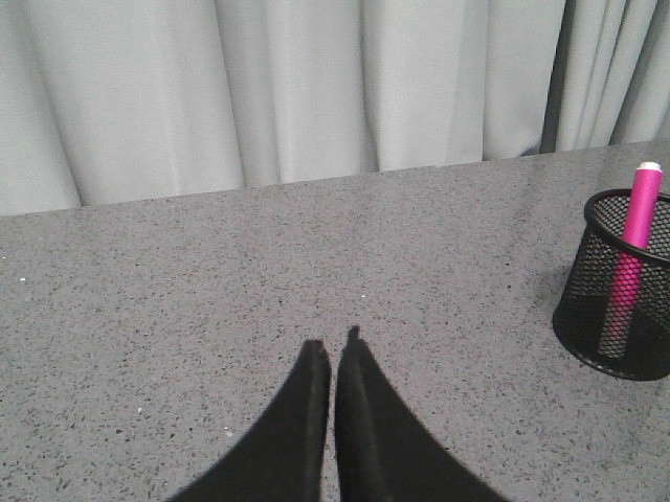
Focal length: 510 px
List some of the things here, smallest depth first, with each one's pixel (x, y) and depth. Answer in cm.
- pink marker: [623, 300]; 31.7 cm
- black mesh cup: [612, 312]; 32.6 cm
- white curtain: [102, 100]; 48.6 cm

